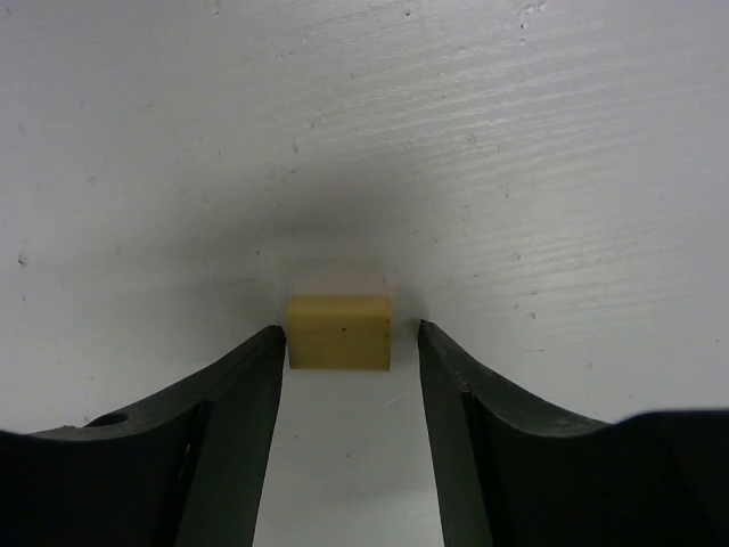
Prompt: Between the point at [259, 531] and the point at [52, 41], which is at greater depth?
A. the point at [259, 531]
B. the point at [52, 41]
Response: A.

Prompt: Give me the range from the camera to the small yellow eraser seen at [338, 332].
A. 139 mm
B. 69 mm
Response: A.

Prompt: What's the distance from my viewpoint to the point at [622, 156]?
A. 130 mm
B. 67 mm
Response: A.

